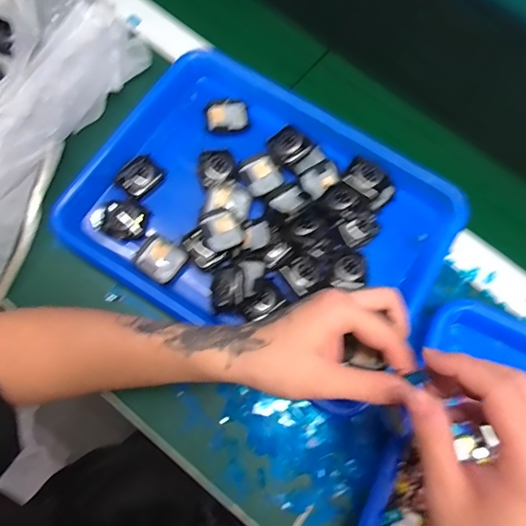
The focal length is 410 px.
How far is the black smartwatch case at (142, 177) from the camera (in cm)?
41.3
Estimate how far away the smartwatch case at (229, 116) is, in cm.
43.4
